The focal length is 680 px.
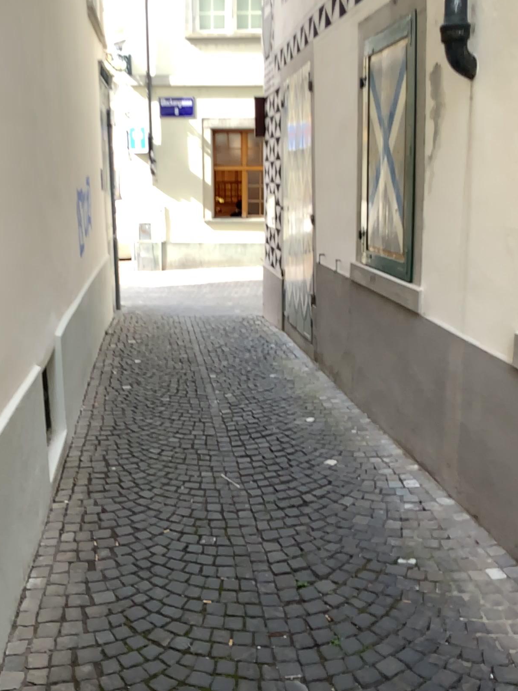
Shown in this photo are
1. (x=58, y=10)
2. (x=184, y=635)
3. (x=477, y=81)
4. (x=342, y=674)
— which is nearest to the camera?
(x=342, y=674)

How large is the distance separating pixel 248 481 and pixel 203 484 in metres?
0.27

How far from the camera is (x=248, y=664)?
243 cm

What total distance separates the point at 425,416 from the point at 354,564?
1198mm

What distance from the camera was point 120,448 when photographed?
4.38 metres

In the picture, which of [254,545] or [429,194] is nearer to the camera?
[254,545]

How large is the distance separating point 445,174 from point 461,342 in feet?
2.89

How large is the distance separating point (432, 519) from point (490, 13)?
2.36 meters

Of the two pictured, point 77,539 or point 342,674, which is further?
point 77,539

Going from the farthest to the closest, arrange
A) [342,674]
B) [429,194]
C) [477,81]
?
[429,194] > [477,81] > [342,674]

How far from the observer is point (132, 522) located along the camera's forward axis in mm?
3412

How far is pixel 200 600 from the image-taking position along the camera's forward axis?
9.18 feet

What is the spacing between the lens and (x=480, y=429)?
10.8ft

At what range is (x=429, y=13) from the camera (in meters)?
3.49

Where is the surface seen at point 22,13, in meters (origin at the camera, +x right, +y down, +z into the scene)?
(-1.08, -1.52, 3.06)

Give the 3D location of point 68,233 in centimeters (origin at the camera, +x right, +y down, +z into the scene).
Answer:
(-133, -78, 470)

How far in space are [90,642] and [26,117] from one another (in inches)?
88.8

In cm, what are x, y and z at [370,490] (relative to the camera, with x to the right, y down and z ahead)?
(62, 80, 382)

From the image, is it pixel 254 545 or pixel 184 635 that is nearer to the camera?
pixel 184 635

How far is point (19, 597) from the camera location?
2.69 m

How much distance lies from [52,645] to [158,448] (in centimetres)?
203

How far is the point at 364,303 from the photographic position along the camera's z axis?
16.1 ft

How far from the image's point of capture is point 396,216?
170 inches
